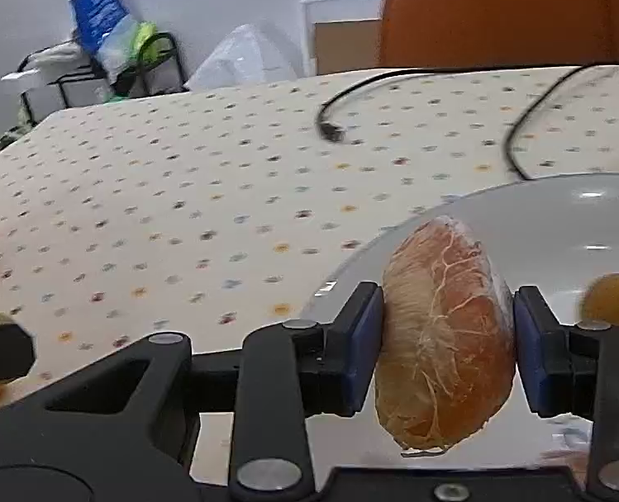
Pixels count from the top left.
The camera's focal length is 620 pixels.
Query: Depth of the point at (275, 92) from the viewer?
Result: 20.4 in
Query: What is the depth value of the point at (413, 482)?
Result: 2.4 in
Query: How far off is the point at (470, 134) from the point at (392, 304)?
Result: 10.9 in
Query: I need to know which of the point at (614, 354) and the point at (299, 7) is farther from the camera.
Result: The point at (299, 7)
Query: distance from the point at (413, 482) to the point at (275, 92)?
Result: 19.1 in
